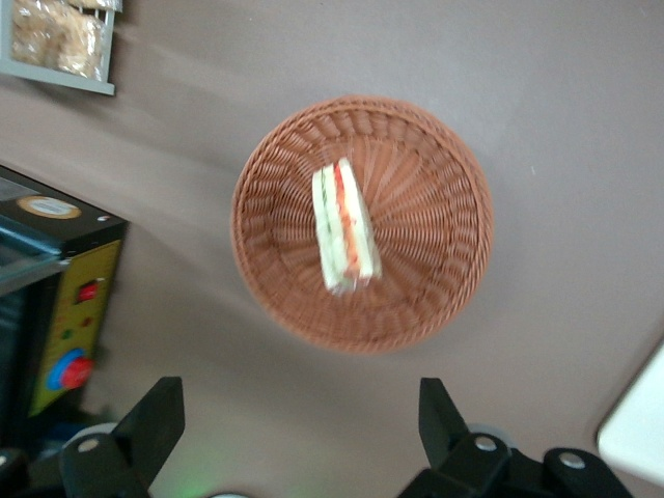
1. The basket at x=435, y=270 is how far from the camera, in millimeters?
About 491 mm.
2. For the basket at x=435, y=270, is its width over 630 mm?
No.
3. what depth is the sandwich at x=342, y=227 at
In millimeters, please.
Roughly 413 mm from the viewpoint.
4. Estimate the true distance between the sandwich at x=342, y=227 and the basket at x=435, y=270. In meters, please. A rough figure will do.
Around 0.15 m, point to point.
